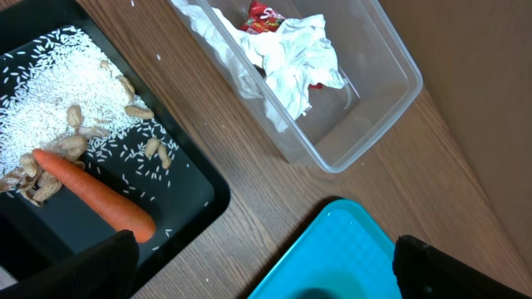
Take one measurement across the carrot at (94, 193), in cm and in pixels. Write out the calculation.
Real size ~ 13.8 cm
Endpoints: (35, 149), (151, 236)
Size in pixels = sqrt((151 - 35)**2 + (236 - 149)**2) = 145 px
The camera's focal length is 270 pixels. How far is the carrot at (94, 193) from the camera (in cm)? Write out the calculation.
Depth = focal length * real size / size in pixels = 270 * 13.8 / 145 = 25.7 cm
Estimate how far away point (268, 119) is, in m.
0.328
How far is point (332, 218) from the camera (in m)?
0.381
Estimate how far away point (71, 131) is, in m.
0.274
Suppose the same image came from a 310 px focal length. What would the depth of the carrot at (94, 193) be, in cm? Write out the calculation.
Depth = focal length * real size / size in pixels = 310 * 13.8 / 145 = 29.5 cm
